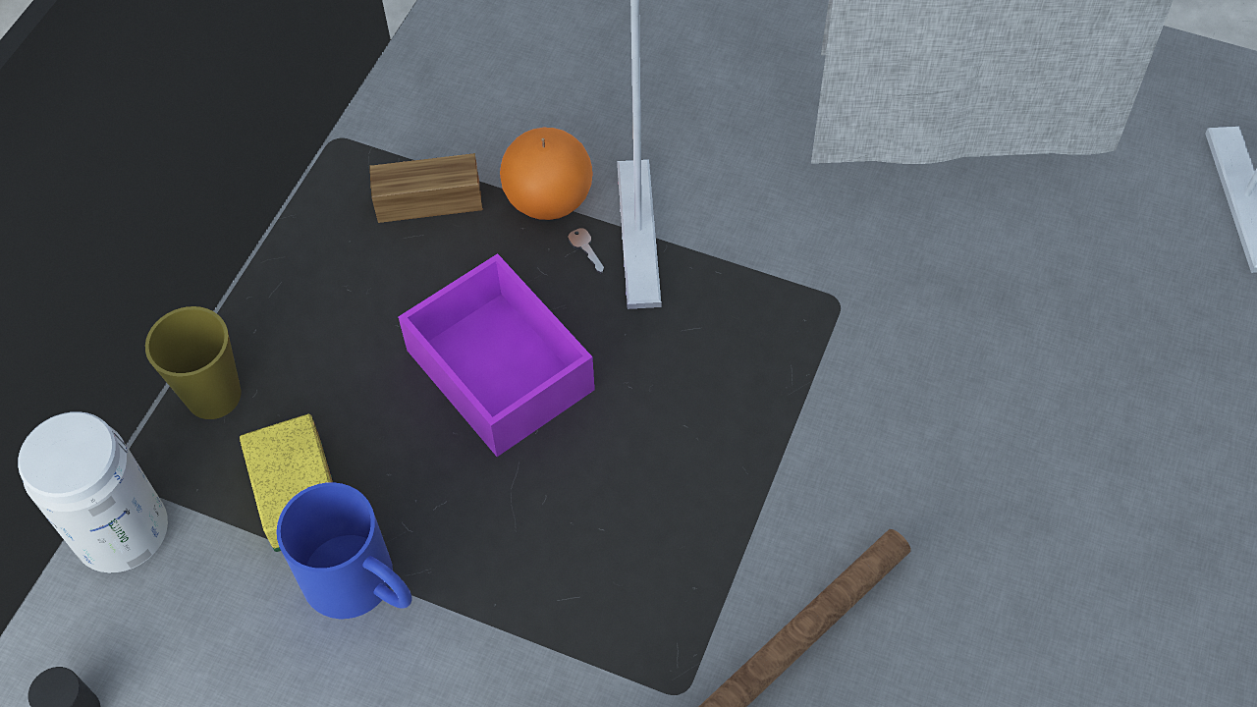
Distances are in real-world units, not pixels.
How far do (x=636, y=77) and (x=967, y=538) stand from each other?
455 mm

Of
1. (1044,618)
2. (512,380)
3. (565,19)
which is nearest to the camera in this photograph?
(1044,618)

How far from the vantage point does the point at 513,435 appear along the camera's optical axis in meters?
1.266

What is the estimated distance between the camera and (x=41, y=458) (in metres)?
1.123

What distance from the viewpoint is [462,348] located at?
4.354ft

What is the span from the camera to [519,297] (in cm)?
131.6

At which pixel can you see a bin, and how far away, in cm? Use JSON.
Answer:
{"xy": [498, 353], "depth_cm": 132.4}

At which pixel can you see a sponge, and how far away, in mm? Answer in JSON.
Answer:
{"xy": [283, 466], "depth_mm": 1227}

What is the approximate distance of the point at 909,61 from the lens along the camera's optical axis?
1.198 m

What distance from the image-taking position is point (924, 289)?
4.450 feet

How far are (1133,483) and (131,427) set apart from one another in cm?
109.7

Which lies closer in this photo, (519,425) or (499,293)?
(519,425)

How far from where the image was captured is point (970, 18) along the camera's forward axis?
116.0 cm

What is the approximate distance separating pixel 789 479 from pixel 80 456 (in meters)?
0.555

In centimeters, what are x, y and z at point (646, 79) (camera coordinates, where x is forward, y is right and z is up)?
(148.9, 1.8, 26.8)

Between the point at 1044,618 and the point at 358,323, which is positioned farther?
the point at 358,323

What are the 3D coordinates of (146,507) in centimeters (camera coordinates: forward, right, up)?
(119.0, -37.6, -12.0)

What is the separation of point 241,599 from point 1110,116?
81.0cm

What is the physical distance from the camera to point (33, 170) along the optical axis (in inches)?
55.82
